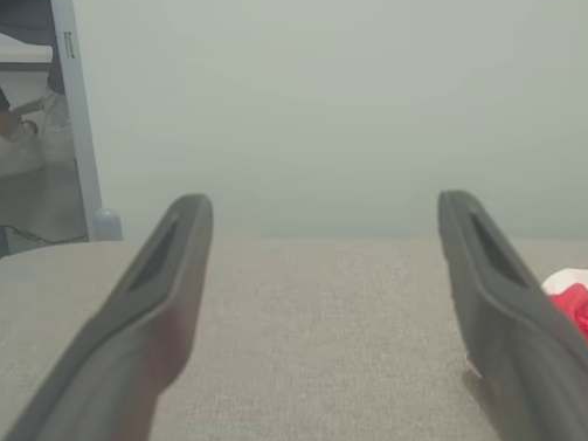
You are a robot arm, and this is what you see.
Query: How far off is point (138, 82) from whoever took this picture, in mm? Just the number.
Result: 848
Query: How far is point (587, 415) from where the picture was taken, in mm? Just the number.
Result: 63
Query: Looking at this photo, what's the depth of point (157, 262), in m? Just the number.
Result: 0.092
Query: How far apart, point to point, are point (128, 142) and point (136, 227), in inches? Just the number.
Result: 5.8
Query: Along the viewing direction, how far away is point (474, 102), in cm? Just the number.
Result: 79.7
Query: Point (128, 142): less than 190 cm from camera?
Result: Yes.
